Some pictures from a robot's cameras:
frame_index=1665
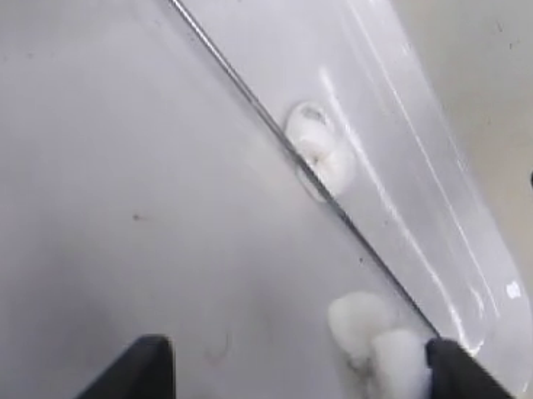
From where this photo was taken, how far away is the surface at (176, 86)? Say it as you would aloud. nineteen centimetres
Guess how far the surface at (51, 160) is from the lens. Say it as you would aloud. fifteen centimetres
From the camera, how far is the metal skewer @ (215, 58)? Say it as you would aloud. twenty centimetres
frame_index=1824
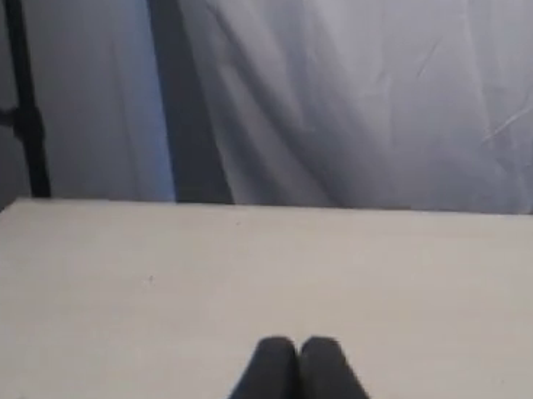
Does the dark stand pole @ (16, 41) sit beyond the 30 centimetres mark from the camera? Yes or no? yes
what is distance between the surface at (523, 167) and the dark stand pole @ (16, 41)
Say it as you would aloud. fifty-four centimetres
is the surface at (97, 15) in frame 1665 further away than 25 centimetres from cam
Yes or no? no
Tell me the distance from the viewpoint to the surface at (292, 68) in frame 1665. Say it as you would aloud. twenty-three centimetres
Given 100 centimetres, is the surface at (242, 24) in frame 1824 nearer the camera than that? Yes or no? yes
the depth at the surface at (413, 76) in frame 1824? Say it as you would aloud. seventy-two centimetres
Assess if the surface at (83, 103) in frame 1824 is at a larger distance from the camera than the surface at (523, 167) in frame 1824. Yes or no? yes
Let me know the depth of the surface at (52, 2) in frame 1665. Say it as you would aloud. sixteen centimetres
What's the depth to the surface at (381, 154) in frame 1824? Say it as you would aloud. seventy-seven centimetres
